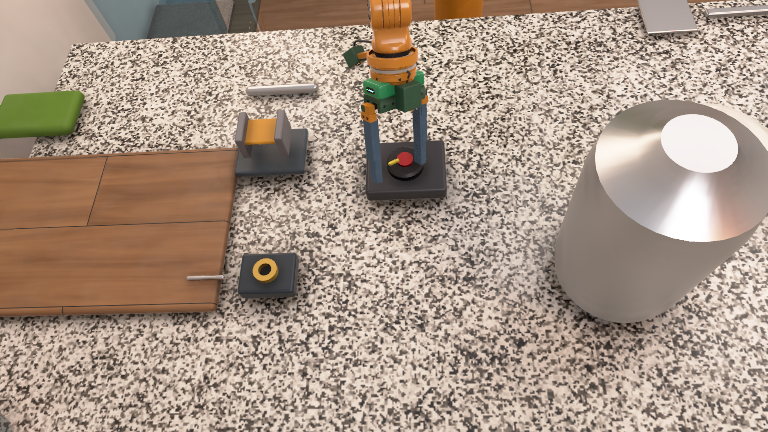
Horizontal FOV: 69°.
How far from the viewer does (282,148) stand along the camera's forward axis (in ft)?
2.942

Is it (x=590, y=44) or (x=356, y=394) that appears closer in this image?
(x=356, y=394)

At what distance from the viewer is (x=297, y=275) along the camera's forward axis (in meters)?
0.846

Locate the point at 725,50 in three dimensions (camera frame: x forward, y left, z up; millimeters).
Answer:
(1001, -614, 298)

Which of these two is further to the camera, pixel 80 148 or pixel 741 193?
pixel 80 148

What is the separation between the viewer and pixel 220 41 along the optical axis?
113.0 centimetres

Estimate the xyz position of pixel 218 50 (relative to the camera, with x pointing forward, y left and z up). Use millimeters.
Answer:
(1118, 332, 332)

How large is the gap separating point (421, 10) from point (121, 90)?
161.0 centimetres

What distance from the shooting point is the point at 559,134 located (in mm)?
947

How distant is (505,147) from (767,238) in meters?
0.409

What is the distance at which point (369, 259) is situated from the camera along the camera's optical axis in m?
0.866

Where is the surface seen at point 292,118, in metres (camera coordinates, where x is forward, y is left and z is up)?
(1.016, 0.167, 0.178)

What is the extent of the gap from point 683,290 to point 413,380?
36.1cm

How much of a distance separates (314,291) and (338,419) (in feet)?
0.628

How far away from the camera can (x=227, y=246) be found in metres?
0.900

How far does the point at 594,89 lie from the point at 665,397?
0.528 m

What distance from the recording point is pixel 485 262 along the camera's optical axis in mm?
846

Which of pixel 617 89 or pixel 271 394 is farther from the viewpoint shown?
pixel 617 89

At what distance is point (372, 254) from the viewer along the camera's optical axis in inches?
34.25

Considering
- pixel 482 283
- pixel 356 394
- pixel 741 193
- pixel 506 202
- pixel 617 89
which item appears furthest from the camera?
pixel 617 89

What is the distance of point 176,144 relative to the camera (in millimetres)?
1011

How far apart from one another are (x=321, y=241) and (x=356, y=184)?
117 mm

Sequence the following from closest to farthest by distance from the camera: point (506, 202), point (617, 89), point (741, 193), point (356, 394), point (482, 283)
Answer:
1. point (741, 193)
2. point (356, 394)
3. point (482, 283)
4. point (506, 202)
5. point (617, 89)
